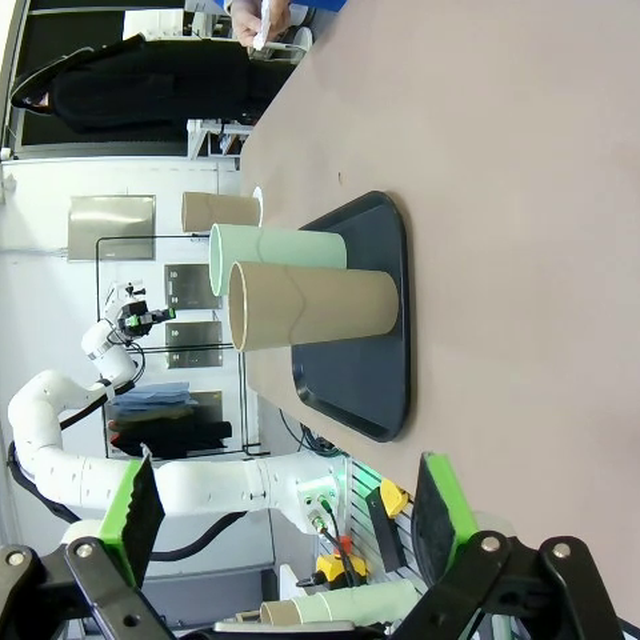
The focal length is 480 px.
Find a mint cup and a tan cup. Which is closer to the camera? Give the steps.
Mint cup: at (275, 246), depth: about 54.7 cm
Tan cup: at (315, 304), depth: about 43.7 cm
Comparison: 43.7 < 54.7
Closer to the camera: tan cup
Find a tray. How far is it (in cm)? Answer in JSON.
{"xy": [358, 379], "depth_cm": 56.2}
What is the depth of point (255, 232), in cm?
54.7
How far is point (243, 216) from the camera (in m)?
0.97
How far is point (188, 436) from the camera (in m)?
4.18
